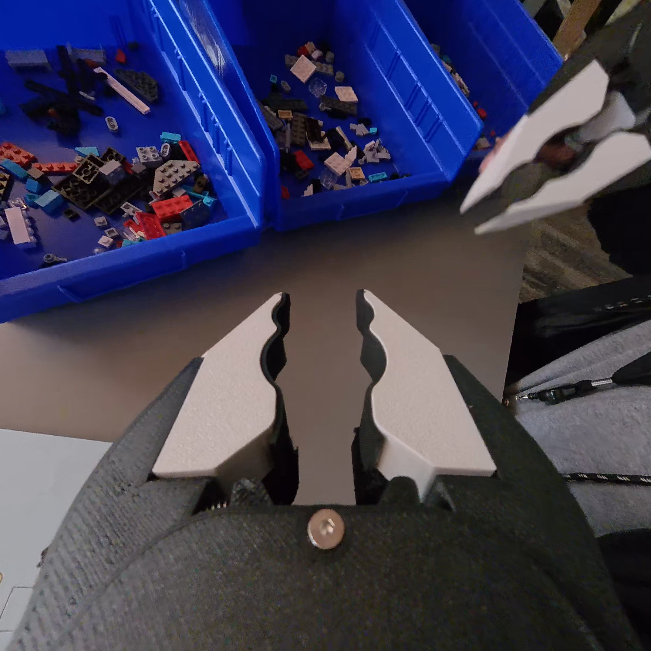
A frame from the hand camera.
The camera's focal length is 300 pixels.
camera to the surface at <152, 220> distance pls
Measure in inches. Leave out the unit. Answer: 10.2
What is the depth value of the surface at <231, 377>? Measure in inches. Leave out the unit. Answer: 3.4
Is the surface at <599, 225> or the surface at <223, 246> the nearer one? Answer: surface at <223, 246>
Find the distance between the surface at <11, 145> and the camera. Measure in inches. Leave out the unit. Answer: 9.9
please estimate depth for the surface at <7, 395>
Measure in inches. Leave out the unit. Answer: 8.0
How far from the camera would you say the surface at <136, 20> is? Measure in inches. Leave out the unit. Answer: 11.6
Could you tell me how far apart the surface at <152, 220> and the surface at <11, 145> really are? Measure in inches. Leave out the unit. Answer: 5.0
